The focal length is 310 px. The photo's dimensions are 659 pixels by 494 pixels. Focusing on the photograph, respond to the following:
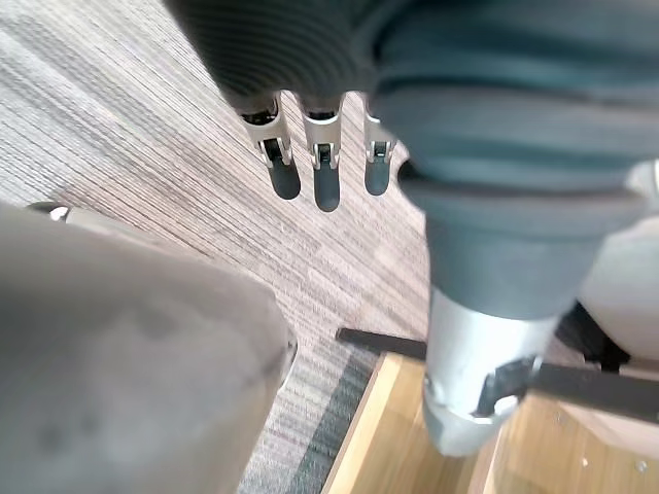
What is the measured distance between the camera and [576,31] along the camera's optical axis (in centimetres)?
3.1

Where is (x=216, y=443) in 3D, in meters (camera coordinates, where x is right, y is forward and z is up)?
(-0.068, 0.171, -0.104)

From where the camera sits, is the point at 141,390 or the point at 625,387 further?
the point at 625,387

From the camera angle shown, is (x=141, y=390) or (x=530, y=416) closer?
(x=141, y=390)

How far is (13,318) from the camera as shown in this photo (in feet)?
0.245

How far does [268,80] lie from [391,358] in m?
0.374

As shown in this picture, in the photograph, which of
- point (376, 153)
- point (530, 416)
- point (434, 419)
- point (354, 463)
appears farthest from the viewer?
point (354, 463)

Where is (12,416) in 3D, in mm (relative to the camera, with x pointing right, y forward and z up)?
(-98, 90, -48)

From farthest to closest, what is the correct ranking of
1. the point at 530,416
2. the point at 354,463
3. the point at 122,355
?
the point at 354,463 → the point at 530,416 → the point at 122,355

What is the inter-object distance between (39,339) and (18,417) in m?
0.039

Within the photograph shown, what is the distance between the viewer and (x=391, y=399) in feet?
1.237

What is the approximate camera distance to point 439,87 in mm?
39

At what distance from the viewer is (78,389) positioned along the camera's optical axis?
76 mm

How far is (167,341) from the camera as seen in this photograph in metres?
0.109

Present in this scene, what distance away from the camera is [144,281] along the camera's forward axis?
12.2 cm

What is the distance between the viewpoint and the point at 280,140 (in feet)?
0.433

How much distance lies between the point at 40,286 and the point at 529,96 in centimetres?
11.9

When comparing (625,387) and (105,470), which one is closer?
(105,470)

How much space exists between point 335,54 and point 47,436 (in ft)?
0.437

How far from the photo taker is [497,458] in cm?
23.3

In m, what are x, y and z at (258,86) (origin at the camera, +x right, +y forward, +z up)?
(-0.018, 0.070, 0.038)

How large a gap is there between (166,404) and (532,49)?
125mm
